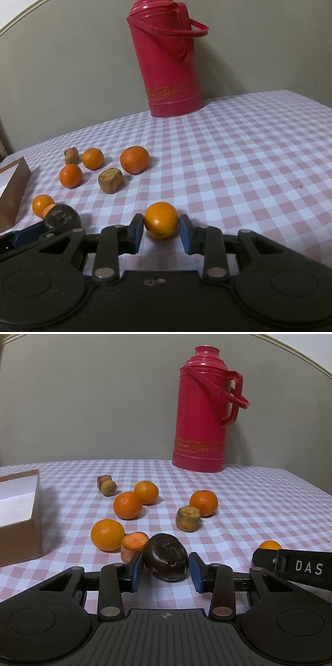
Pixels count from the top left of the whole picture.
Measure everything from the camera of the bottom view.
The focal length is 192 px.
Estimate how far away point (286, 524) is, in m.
0.27
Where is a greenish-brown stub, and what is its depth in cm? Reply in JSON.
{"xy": [188, 518], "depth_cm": 22.6}
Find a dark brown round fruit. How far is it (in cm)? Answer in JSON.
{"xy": [166, 558], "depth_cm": 14.0}
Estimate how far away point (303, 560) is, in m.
0.10
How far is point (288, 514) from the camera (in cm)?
29.4
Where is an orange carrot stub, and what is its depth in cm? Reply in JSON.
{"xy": [132, 542], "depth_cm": 16.7}
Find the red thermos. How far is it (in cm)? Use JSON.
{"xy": [202, 410], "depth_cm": 41.7}
